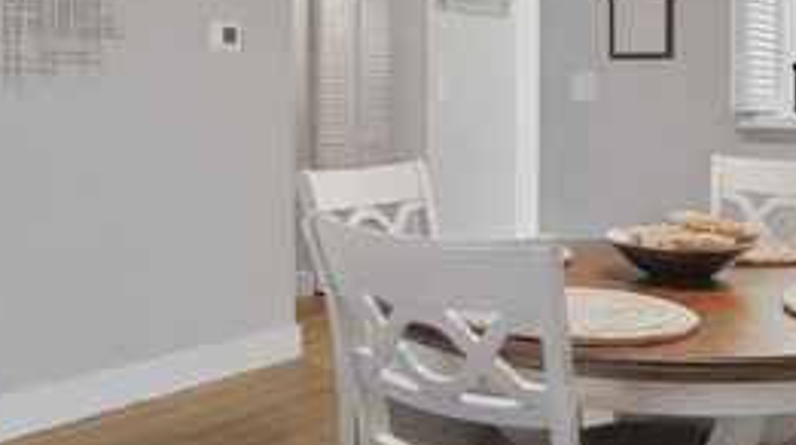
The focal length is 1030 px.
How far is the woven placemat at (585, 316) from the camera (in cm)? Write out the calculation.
Edge pixels: (458, 316), (699, 327)
Actual span ≈ 38.9 cm
Apparent span = √((699 - 458)² + (327 - 316)²) = 241 px
Distance from the camera = focal length · actual span / apparent span = 1030 · 38.9 / 241 = 166.3 cm
